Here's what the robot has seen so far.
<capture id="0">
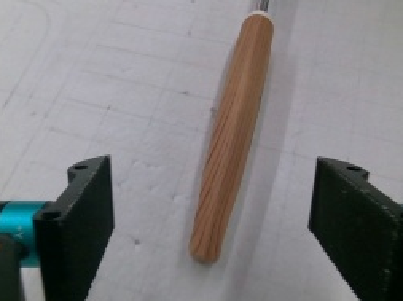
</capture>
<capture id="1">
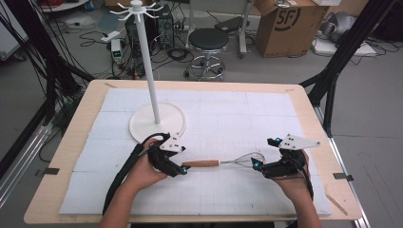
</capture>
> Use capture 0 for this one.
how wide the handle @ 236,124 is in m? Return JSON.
{"value_m": 0.017}
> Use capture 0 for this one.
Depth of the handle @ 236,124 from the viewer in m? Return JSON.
{"value_m": 0.150}
